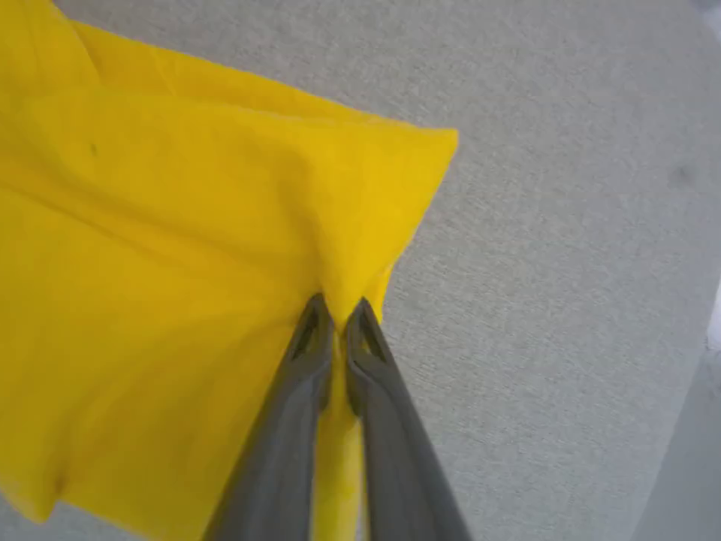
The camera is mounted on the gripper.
Query: Quick one: depth of the point at column 137, row 226 (centimeters)? Round it. Just the number.
Result: 12
Query: Tell me how far into the scene the shirt near column 67, row 263 sits, measured from the camera. Measure in centimeters. Round it. Just the number.
Result: 11
Query: Between the point at column 517, row 162 and the point at column 612, row 105, which is at greater depth?
Result: point at column 612, row 105
